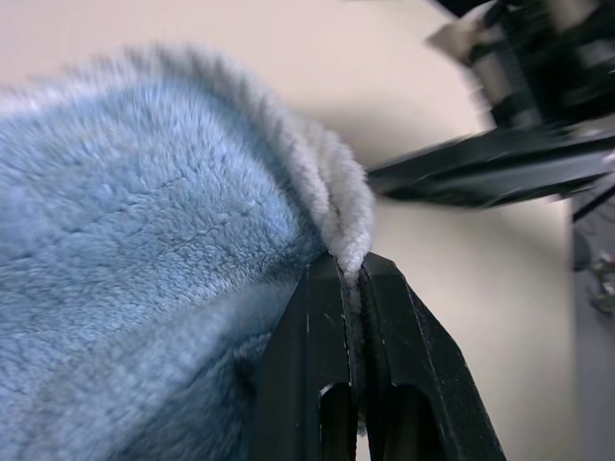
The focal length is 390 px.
- How far back from the lens is the cloth at pixel (142, 239) (m)? Return JSON.
- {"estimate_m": 0.090}
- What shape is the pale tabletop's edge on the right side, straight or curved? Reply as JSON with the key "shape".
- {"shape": "curved"}
- Which is nearer to the camera, would you say: point (69, 100) or point (124, 399)? Return JSON.
- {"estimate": "point (124, 399)"}
- How far does point (171, 139) lie from the point of view of this shot (m)? Return JSON.
- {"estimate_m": 0.097}
- Which is the closer of the two, point (416, 344) or point (79, 179)? Return JSON.
- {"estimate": "point (416, 344)"}
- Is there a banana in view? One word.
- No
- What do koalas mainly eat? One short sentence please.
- Koalas mainly eat eucalyptus leaves.
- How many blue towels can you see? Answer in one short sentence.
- There is one blue towel.
